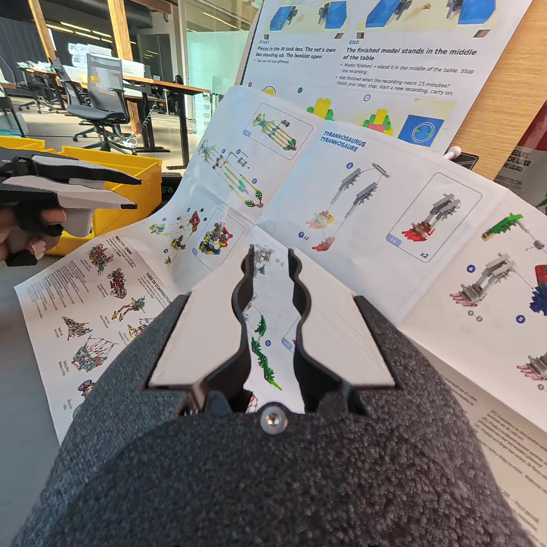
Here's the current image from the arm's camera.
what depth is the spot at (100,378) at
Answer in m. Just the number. 0.065
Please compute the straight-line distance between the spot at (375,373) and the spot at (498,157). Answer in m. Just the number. 0.238
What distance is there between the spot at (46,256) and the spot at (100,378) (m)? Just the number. 0.434
